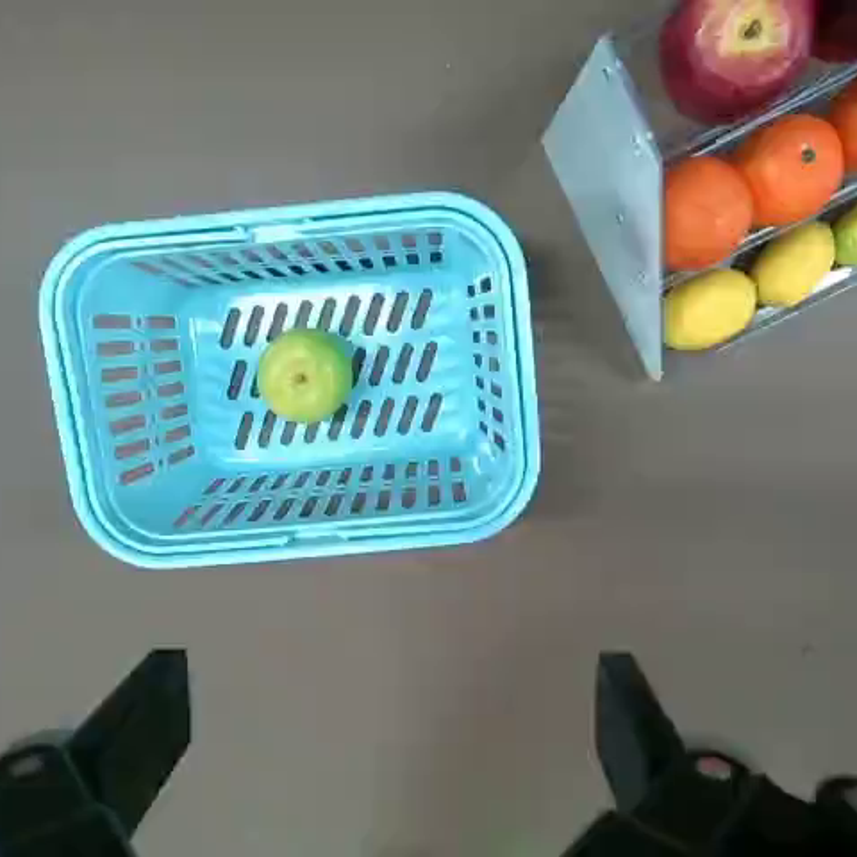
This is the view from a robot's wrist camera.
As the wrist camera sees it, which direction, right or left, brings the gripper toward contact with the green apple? left
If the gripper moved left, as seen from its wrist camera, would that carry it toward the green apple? yes
